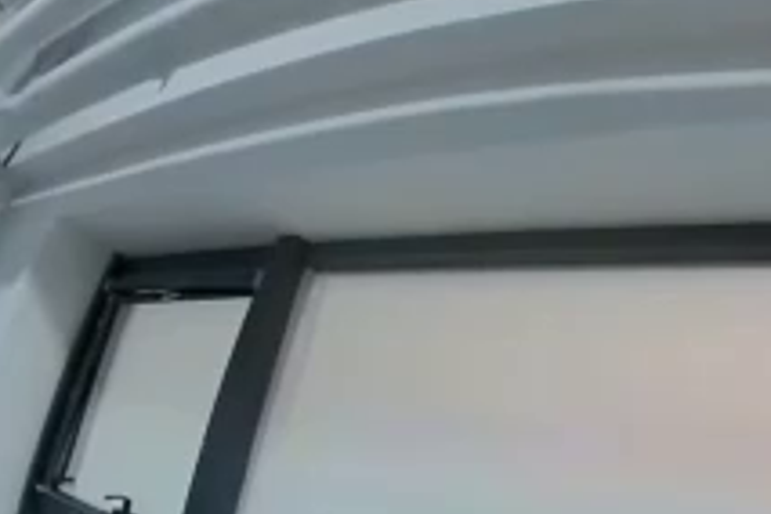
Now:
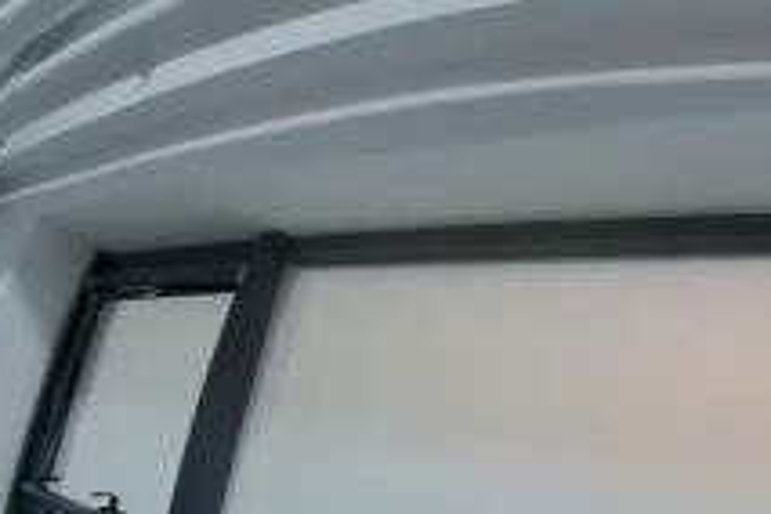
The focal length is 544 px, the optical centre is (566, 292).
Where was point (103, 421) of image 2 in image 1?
[118, 423]
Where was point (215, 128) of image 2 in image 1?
[235, 132]
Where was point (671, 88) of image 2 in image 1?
[694, 94]
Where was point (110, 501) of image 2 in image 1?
[123, 503]
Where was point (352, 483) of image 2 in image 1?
[368, 488]
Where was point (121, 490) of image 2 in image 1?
[135, 492]
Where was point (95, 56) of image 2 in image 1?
[116, 58]
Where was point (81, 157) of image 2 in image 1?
[100, 159]
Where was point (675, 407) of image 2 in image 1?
[695, 416]
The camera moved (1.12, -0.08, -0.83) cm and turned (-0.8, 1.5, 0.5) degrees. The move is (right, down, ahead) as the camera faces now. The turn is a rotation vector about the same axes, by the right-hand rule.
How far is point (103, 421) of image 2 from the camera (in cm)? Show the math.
In image 1: (118, 423)
Lens distortion: too large to triangulate
Estimated depth ≈ 134.6 cm
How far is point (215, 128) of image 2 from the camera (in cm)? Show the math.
In image 1: (235, 132)
Lens distortion: too large to triangulate
Estimated depth ≈ 126.2 cm
